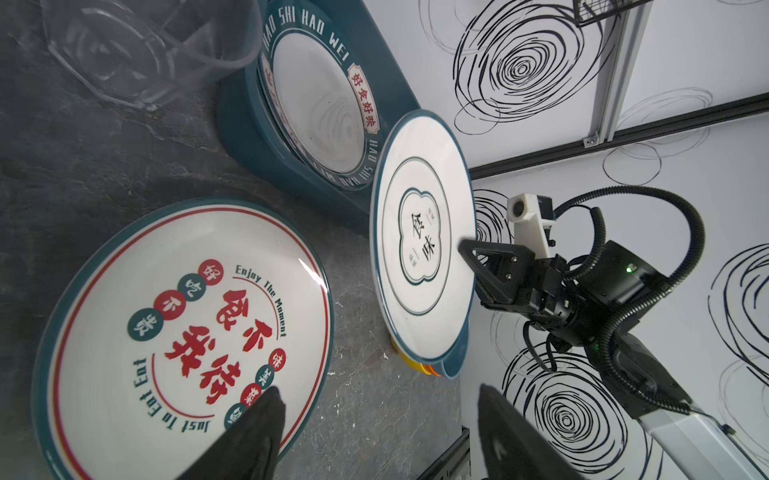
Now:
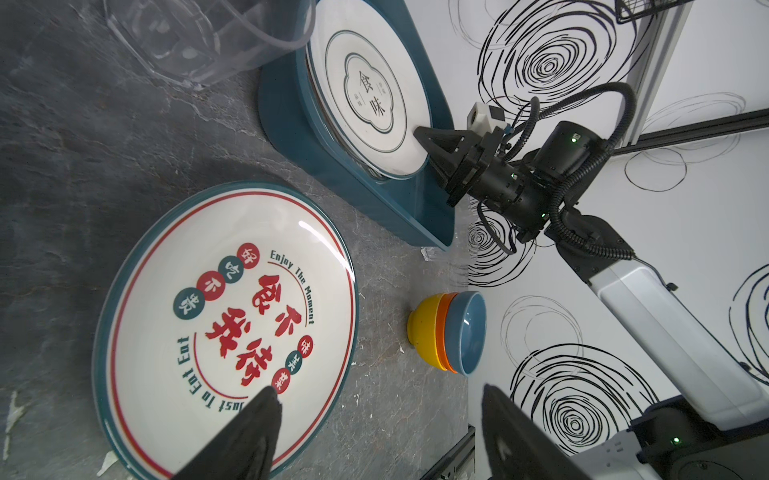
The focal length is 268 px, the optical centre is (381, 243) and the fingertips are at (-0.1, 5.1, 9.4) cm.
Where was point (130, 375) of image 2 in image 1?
[77, 401]
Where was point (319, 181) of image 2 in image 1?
[287, 192]
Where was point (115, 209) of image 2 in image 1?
[61, 234]
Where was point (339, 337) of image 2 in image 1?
[313, 347]
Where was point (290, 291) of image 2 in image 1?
[259, 305]
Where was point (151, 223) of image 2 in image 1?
[100, 245]
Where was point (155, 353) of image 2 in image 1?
[107, 377]
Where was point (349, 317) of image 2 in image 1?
[324, 327]
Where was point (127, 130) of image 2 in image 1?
[74, 154]
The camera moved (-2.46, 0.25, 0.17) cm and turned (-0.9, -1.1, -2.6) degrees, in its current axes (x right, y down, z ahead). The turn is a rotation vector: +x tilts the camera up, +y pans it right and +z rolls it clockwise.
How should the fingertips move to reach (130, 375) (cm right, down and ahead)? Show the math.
Same point in image 1: (77, 401)
Lens distortion: small
Without the rotation = (77, 401) rotated by (0.9, 1.1, 2.6) degrees = (85, 379)
Shift in x = 85 - 130 = -45 px
Pixels from centre = 85 - 381 = -296 px
Depth = (focal length * move right - pixels from centre * move ahead) / shift = (268 * (-2.46) - (-296) * 0.17) / (-45) = (-659.28 - (-50.32)) / (-45) = -608.96 / (-45) = 13.5 cm
Right of the camera ≈ -12.7 cm
Down from the camera ≈ 6.2 cm
Offset = (right, down, depth) - fingertips = (-12.7, 6.2, 13.5) - (-0.1, 5.1, 9.4) = (-12.6, 1.1, 4.1) cm
Would the fingertips close on that exact spot? no
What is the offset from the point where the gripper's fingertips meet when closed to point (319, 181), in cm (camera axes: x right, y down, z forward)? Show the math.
Same point in image 1: (287, 192)
Lens distortion: small
Without the rotation = (287, 192) rotated by (0.9, 1.1, 2.6) degrees = (295, 184)
Shift in x = 295 - 319 = -24 px
Pixels from centre = 295 - 381 = -86 px
Depth = (focal length * move right - pixels from centre * move ahead) / shift = (268 * (-2.46) - (-86) * 0.17) / (-24) = (-659.28 - (-14.62)) / (-24) = -644.66 / (-24) = 26.9 cm
Right of the camera ≈ -6.3 cm
Down from the camera ≈ -5.9 cm
Offset = (right, down, depth) - fingertips = (-6.3, -5.9, 26.9) - (-0.1, 5.1, 9.4) = (-6.2, -11.0, 17.5) cm
Would the fingertips close on that exact spot? no
